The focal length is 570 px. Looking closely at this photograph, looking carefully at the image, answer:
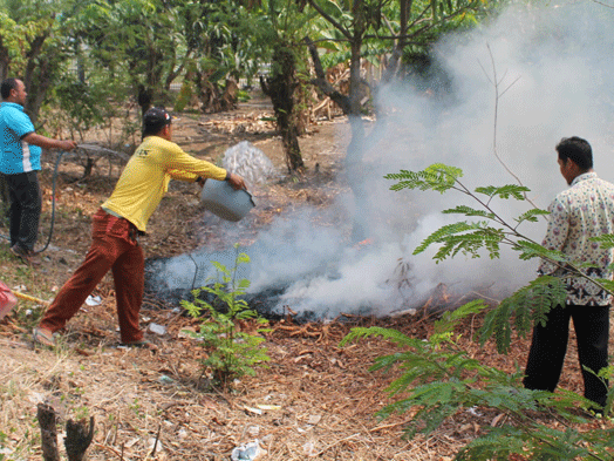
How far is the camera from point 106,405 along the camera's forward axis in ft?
10.8

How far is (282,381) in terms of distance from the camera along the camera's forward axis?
12.9ft

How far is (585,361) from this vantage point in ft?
10.4

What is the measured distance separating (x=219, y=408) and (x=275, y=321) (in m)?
1.44

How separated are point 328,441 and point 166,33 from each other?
710cm

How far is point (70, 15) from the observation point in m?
7.10

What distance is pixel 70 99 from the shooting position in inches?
312

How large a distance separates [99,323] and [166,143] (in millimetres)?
1548

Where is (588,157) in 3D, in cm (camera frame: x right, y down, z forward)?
(157, -40, 310)

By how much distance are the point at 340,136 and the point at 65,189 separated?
19.6 feet

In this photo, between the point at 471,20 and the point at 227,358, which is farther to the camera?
the point at 471,20

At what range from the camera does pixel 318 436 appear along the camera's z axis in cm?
326

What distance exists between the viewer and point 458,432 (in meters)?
3.27

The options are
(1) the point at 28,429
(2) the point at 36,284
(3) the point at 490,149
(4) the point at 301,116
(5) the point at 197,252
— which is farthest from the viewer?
(4) the point at 301,116

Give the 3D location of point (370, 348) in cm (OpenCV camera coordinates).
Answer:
(50, 92, 441)

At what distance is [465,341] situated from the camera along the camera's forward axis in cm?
439

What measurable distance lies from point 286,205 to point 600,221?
17.4 feet

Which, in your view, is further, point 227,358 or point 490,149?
point 490,149

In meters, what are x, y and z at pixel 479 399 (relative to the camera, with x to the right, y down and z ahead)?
(0.49, 0.48, 1.58)

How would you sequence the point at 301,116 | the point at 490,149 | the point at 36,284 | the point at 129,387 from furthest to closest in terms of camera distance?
the point at 301,116
the point at 490,149
the point at 36,284
the point at 129,387

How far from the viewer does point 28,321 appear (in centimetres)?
425

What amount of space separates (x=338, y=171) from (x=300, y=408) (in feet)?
20.6

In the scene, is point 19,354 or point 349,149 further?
point 349,149
